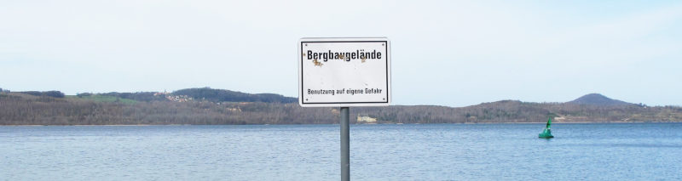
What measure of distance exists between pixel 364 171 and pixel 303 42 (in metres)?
64.2

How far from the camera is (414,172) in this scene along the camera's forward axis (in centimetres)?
6788

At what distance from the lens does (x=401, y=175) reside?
65125 mm

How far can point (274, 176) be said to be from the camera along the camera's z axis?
65438 millimetres

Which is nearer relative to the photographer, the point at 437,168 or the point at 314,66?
the point at 314,66

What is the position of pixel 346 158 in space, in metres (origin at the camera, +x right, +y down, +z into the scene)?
(0.04, 0.52, 5.74)

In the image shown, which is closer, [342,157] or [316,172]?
[342,157]

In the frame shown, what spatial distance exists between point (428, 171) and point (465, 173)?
11.1 ft

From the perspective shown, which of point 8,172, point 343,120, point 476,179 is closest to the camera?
point 343,120

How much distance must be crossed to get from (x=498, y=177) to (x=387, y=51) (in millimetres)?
62075

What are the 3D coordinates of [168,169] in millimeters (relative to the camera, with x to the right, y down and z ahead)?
(-17549, 8059, 76625)

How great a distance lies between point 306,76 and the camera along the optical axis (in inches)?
231

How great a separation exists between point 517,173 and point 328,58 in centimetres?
6540

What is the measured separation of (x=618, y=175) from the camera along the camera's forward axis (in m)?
68.4

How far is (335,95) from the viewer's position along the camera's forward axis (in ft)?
19.2

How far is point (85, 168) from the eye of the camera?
7994 centimetres

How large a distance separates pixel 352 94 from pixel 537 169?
72206 millimetres

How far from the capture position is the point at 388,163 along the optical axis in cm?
7950

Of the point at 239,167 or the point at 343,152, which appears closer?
the point at 343,152

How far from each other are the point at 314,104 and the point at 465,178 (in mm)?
59469

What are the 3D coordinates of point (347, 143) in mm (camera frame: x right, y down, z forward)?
(49, 403, 5746)

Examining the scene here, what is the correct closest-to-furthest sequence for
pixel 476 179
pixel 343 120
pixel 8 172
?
pixel 343 120, pixel 476 179, pixel 8 172

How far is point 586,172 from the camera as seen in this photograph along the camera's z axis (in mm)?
71250
